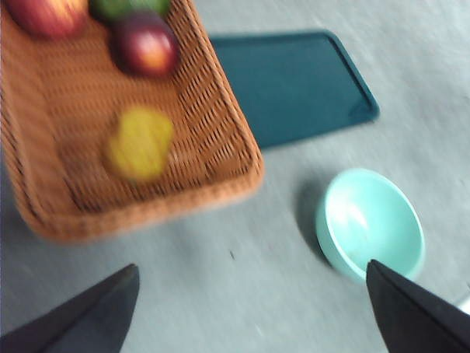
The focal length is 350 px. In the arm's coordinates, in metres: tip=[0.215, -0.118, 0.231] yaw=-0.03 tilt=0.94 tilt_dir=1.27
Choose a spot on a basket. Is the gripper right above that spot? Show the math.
Basket: pixel (225, 167)
Going straight down, the gripper lands at: (170, 344)
Offset right in the picture ≈ 0.029 m
Offset up in the picture ≈ 0.156 m
Picture right, in the arm's axes = (cos(yaw), sin(yaw)) = (cos(-0.03), sin(-0.03)) = (1.000, -0.030)
Picture up, in the arm's axes = (-sin(yaw), cos(yaw)) = (0.030, 1.000)
Move = offset right × picture right + offset up × picture up = 0.029 × (1.000, -0.030) + 0.156 × (0.030, 1.000) = (0.034, 0.155) m
New position = tip + move = (0.215, -0.118) + (0.034, 0.155) = (0.249, 0.037) m
Length of the move = √(0.034² + 0.155²) = 0.159 m
Lined up (within 0.02 m)? 0.159 ≥ 0.02, so no
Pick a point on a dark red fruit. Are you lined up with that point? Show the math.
Dark red fruit: pixel (146, 45)
Going straight down, the gripper lands at: (170, 344)
Offset right in the picture ≈ -0.062 m
Offset up in the picture ≈ 0.249 m
Picture right, in the arm's axes = (cos(yaw), sin(yaw)) = (cos(-0.03), sin(-0.03)) = (1.000, -0.030)
Picture up, in the arm's axes = (-sin(yaw), cos(yaw)) = (0.030, 1.000)
Move = offset right × picture right + offset up × picture up = -0.062 × (1.000, -0.030) + 0.249 × (0.030, 1.000) = (-0.055, 0.251) m
New position = tip + move = (0.215, -0.118) + (-0.055, 0.251) = (0.160, 0.133) m
Length of the move = √((-0.055)² + 0.251²) = 0.257 m
Lined up (within 0.02 m)? 0.257 ≥ 0.02, so no
